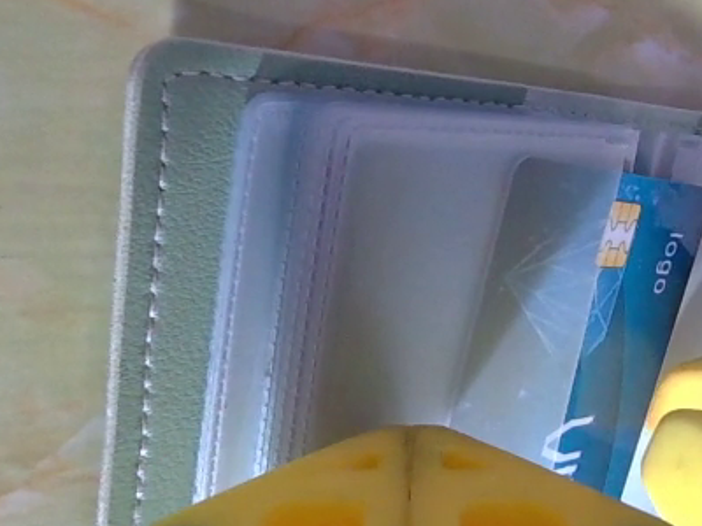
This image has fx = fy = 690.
- point-to-point distance the sleeve at pixel (x=543, y=293)–the surface at (x=148, y=153): 6.4 centimetres
- the sleeve at pixel (x=543, y=293) range from camera: 10.9 centimetres
- the surface at (x=157, y=414) z-depth: 8.9 centimetres
